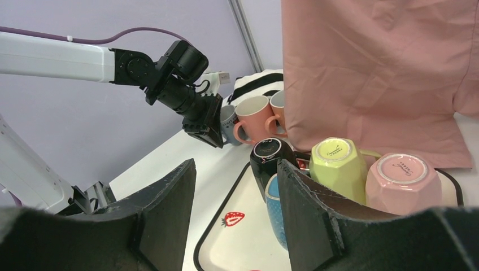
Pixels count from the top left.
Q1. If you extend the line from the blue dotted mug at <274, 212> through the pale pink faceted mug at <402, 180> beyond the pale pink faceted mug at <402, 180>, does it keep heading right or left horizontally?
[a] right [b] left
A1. [a]

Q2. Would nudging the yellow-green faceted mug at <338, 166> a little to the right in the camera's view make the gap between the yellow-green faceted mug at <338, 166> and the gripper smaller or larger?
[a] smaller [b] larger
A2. [b]

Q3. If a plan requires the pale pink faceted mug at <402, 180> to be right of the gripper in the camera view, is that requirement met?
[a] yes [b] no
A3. [a]

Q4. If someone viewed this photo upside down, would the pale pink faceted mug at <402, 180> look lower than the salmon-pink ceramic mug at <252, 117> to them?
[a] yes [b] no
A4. [b]

